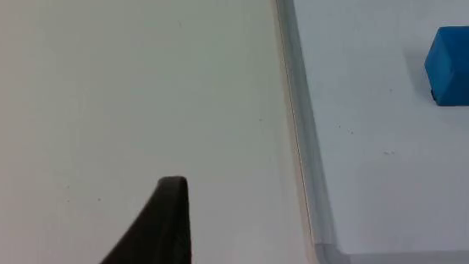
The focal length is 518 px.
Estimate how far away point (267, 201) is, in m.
0.40
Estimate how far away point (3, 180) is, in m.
0.42
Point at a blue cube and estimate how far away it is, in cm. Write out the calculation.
Position in the image: (447, 65)
Edges: (446, 26), (446, 105)
Apparent size = 105 − 26 = 79 px
Real size ≈ 6.7 cm
Distance = focal length × real size / apparent size = 518 × 6.7 / 79 = 43.9 cm
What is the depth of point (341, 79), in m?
0.47
